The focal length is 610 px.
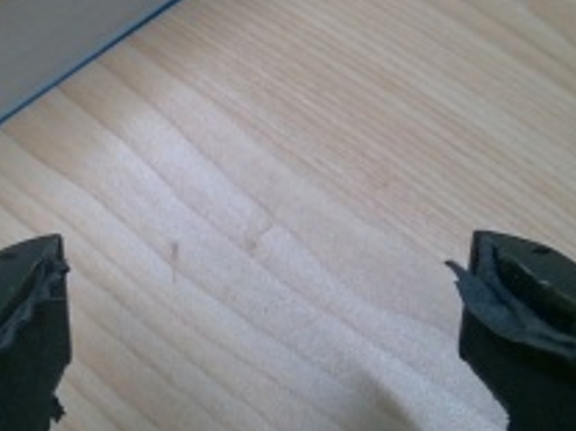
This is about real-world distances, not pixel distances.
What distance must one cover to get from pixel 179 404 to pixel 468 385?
58mm

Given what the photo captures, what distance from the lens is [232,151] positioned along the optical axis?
150 millimetres

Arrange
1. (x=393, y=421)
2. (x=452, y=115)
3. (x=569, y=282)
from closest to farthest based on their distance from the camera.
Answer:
(x=569, y=282) < (x=393, y=421) < (x=452, y=115)

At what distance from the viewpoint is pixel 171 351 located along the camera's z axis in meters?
0.12

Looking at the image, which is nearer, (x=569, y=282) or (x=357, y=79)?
(x=569, y=282)

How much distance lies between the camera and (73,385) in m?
0.11

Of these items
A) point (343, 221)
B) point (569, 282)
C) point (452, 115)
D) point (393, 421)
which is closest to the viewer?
point (569, 282)

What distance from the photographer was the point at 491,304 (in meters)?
0.09

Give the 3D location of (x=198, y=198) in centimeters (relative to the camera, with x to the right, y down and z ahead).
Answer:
(-2.1, -0.4, 14.1)

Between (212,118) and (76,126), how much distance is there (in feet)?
0.11

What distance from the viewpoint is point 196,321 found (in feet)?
0.41

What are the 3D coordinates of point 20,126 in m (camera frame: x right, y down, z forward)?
(-0.067, -0.023, 0.146)

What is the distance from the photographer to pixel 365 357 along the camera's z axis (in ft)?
0.41

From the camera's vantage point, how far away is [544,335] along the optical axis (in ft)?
0.25

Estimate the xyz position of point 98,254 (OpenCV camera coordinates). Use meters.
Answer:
(-0.042, 0.009, 0.130)

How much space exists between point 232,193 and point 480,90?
0.08m

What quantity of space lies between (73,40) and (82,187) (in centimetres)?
4.1

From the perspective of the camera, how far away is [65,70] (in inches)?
6.08

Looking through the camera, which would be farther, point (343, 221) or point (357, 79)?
point (357, 79)

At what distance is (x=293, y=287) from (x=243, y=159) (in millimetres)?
36

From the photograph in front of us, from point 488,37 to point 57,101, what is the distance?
123 mm

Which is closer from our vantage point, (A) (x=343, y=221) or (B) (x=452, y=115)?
(A) (x=343, y=221)

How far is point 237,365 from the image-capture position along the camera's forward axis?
0.12m
